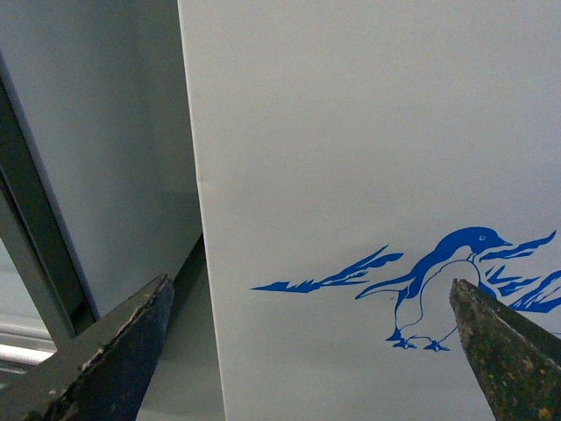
Relative to the camera, pixel 469,226 sits at a depth of 23.3 cm.
Of pixel 250,231 and pixel 64,288, the more remote from the camera is pixel 64,288.
From where the picture was taken, pixel 342,323 is about 28.7 cm away.
